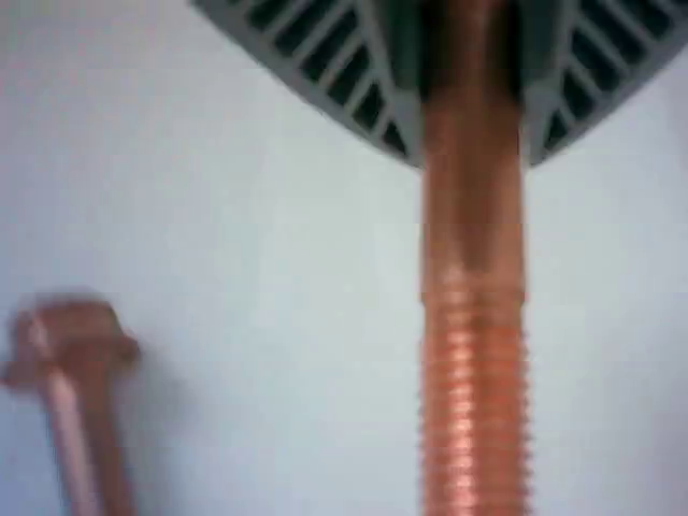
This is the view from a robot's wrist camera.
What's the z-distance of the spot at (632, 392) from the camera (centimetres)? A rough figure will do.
22 centimetres.
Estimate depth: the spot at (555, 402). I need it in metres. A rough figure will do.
0.22 metres.
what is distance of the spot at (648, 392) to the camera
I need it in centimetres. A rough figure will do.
21 centimetres.
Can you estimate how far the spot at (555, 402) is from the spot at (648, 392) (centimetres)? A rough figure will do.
4 centimetres.
